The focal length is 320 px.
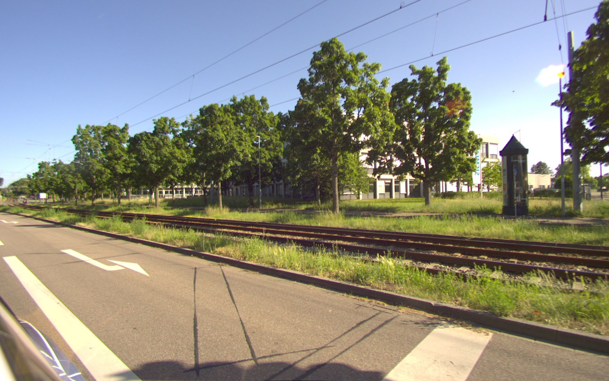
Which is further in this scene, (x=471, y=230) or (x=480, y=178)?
(x=480, y=178)

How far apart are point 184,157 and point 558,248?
2984 centimetres

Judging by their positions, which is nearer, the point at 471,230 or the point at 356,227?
the point at 471,230

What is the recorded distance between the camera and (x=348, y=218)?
17.1 m

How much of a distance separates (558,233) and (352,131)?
924 centimetres

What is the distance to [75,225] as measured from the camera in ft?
54.4

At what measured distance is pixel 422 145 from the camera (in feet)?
89.5

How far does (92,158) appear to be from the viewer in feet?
159

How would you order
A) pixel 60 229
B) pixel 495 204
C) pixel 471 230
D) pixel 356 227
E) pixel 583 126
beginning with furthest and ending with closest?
pixel 495 204
pixel 583 126
pixel 60 229
pixel 356 227
pixel 471 230

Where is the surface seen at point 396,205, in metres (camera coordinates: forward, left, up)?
(33.11, -10.16, -1.60)

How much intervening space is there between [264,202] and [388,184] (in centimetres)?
2731

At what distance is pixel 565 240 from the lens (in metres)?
9.32

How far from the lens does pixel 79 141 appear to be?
4498 centimetres

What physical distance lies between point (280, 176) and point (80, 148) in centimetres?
2986

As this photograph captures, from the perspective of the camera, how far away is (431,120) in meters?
28.5

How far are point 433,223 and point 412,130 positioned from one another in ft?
52.4

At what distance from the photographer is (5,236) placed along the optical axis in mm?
12544

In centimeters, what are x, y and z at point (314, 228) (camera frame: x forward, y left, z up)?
(1533, -70, -181)

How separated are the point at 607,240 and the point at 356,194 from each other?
29.8 meters

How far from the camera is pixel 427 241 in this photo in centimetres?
1082

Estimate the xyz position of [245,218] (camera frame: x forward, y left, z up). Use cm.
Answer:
(2019, 344, -179)

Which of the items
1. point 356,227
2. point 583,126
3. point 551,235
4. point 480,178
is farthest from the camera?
point 480,178

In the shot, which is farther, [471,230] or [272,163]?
[272,163]
